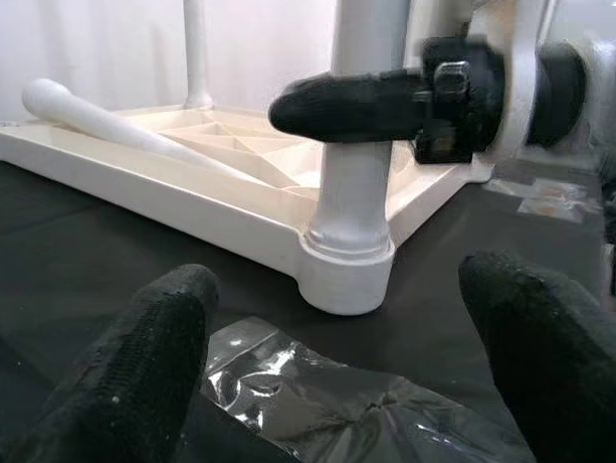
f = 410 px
**What's the z-distance of the spot at (x=556, y=455) from the camera in cm? Digits only.**
6.7

**between the spot at (x=250, y=383) and the spot at (x=490, y=207) which is further from camera**
spot at (x=490, y=207)

**Depth to the spot at (x=511, y=314), please. Measure in cm. Digits only.**
7.7

**what depth is the spot at (x=139, y=417) at
Measure in cm. Digits only.**
6.1

**distance from camera to the spot at (x=343, y=15) in cm? Digits only.**
18.4

**the depth at the spot at (x=544, y=338) in cm? Digits only.**
6.8

